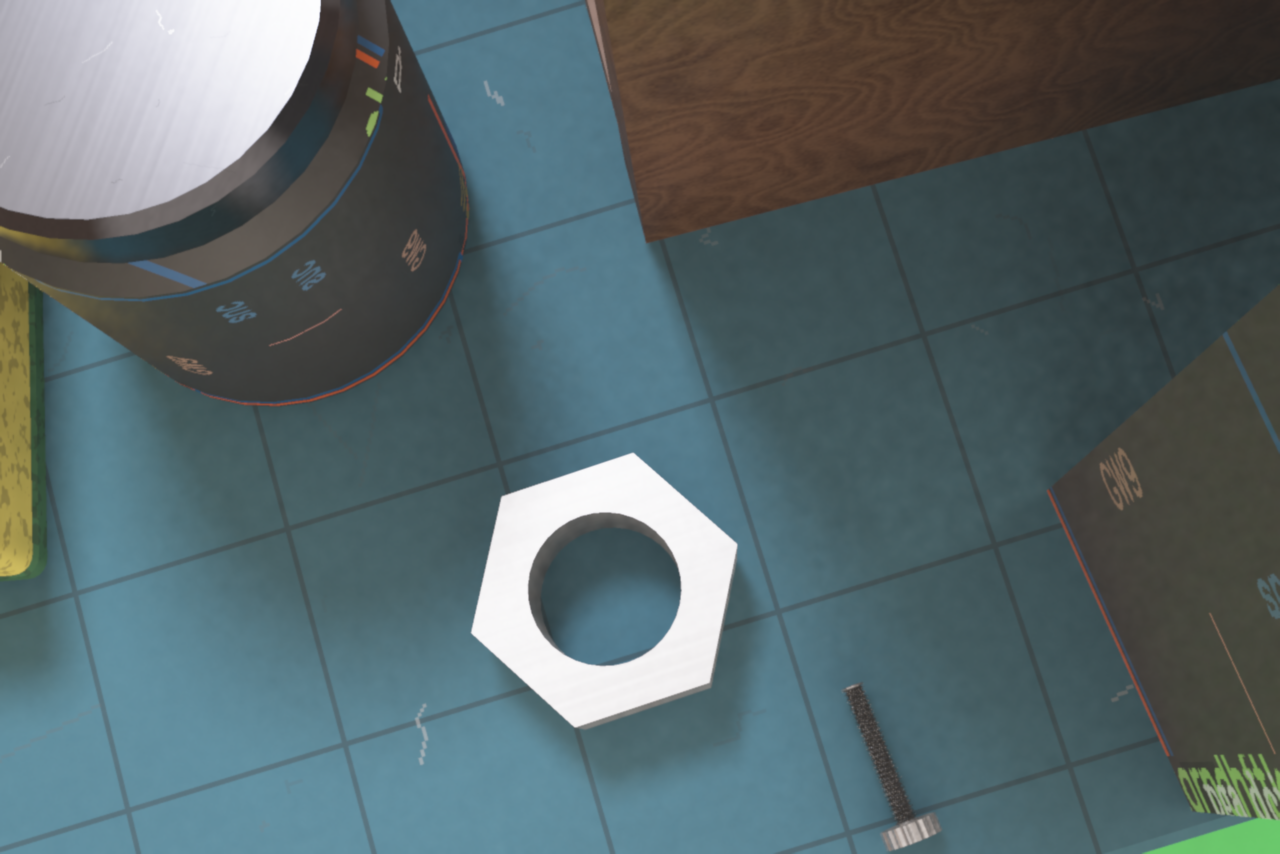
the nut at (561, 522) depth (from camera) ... 0.301 m
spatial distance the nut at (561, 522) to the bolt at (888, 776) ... 0.067 m
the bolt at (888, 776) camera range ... 0.305 m
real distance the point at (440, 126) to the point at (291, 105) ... 0.070 m
